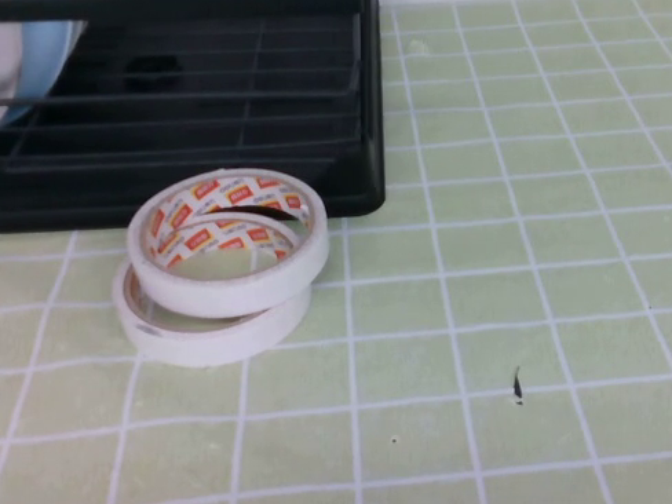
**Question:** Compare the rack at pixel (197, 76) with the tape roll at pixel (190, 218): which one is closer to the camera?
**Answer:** the tape roll

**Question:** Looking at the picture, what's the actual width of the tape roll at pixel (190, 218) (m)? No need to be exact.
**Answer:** approx. 0.09 meters

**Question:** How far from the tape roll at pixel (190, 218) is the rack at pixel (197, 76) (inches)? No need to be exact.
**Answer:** approx. 6 inches

